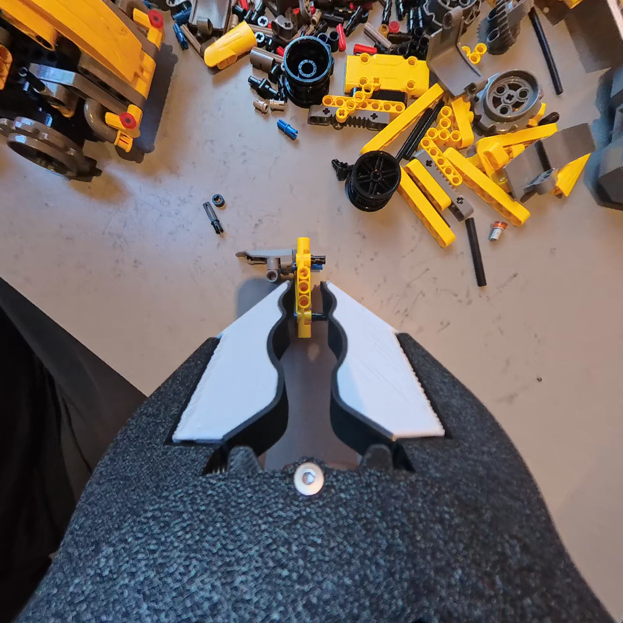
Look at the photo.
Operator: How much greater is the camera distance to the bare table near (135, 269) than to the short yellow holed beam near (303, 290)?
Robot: The bare table near (135, 269) sits deeper in the scene than the short yellow holed beam near (303, 290), by 2.8 cm.
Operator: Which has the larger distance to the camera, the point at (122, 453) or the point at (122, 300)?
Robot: Out of the point at (122, 453) and the point at (122, 300), the one further from the camera is the point at (122, 300).
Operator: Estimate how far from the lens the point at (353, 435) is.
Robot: From the viewpoint of this photo, the point at (353, 435) is 7.2 cm away.
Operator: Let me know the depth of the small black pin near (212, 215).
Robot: Looking through the camera, the small black pin near (212, 215) is about 17.4 cm away.
